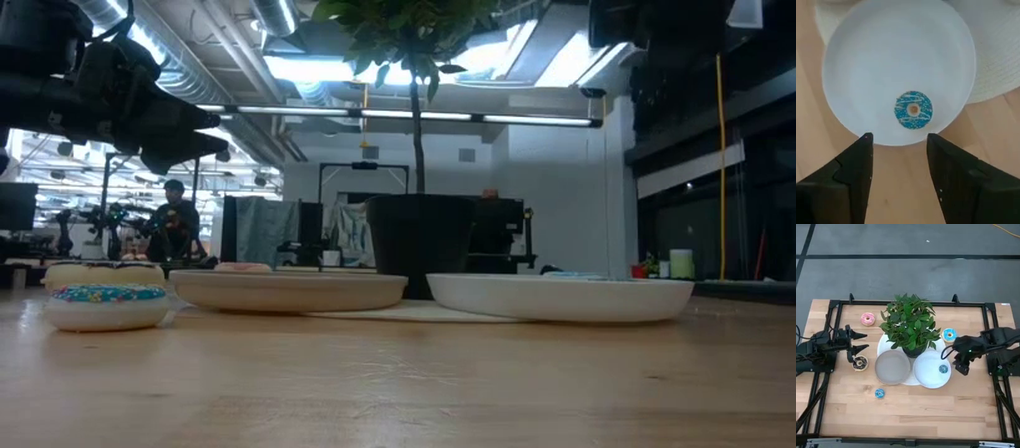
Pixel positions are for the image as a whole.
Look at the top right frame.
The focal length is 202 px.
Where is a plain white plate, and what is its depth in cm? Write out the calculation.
Pixel: (870, 68)
Edge pixels: (822, 72), (975, 72)
Span in pixels = 975 - 822 = 153 px
True span ≈ 19.9 cm
Distance = focal length * true span / span in pixels = 202 * 19.9 / 153 = 26.3 cm
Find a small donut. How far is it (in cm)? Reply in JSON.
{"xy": [914, 110], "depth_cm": 24.4}
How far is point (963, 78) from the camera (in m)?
0.239
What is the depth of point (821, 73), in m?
0.307
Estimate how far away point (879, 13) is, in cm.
27.2
